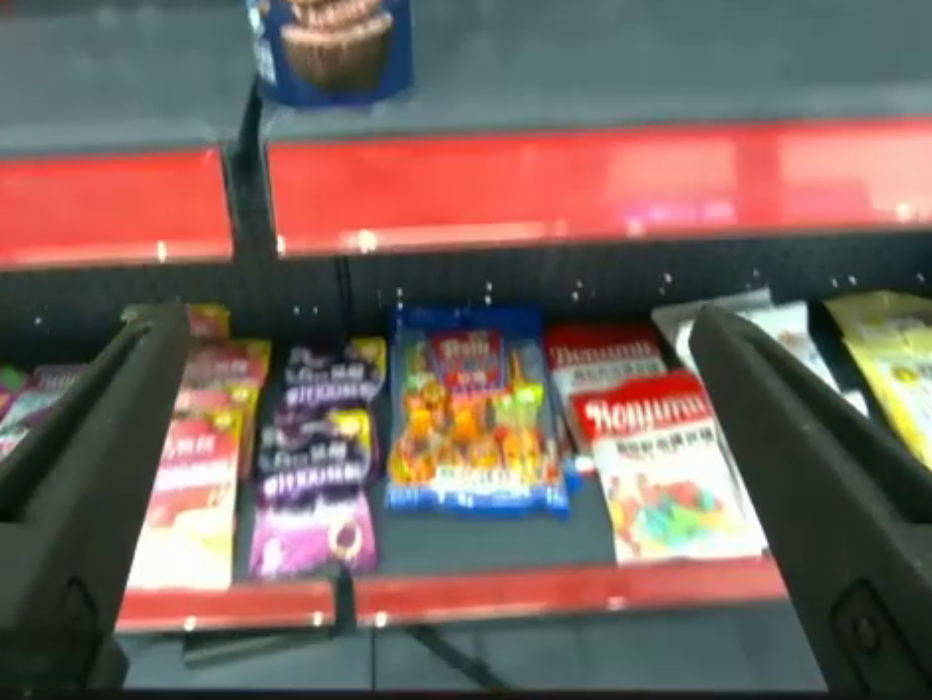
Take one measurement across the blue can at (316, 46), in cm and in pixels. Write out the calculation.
Real size ≈ 5.9 cm
Edge pixels: (254, 46), (411, 46)
Apparent size = 411 − 254 = 157 px
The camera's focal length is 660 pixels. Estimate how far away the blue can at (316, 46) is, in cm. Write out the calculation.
Distance = focal length × real size ÷ apparent size = 660 × 5.9 ÷ 157 = 24.8 cm
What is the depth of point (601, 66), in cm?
26.2
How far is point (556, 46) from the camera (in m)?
0.273
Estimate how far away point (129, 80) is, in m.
0.279
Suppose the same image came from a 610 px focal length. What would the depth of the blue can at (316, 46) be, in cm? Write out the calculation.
Distance = focal length × real size ÷ apparent size = 610 × 5.9 ÷ 157 = 22.9 cm
